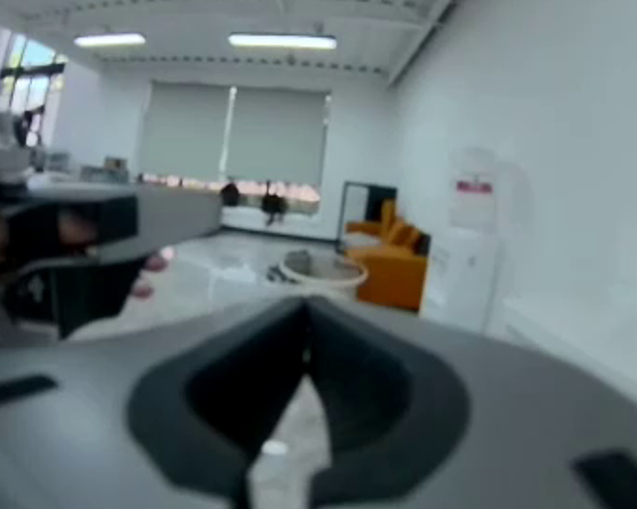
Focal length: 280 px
- camera-to-surface at (487, 230) distance: 4.7 feet
- the surface at (102, 115) depth from viewpoint: 13.4 feet
- camera range to the surface at (418, 139): 9.5 feet
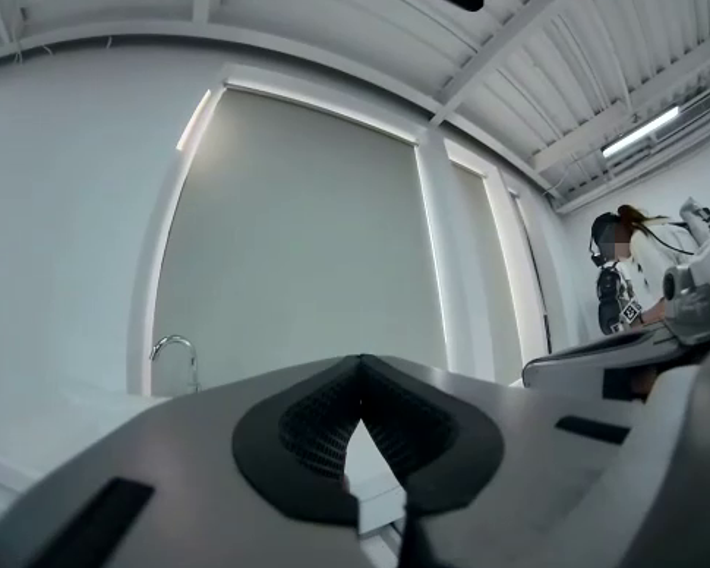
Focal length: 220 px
- camera-to-faucet at (193, 359) distance: 1.9 feet
- the surface at (494, 275) depth from viewpoint: 5.6 feet
- camera range to the surface at (403, 230): 4.4 feet
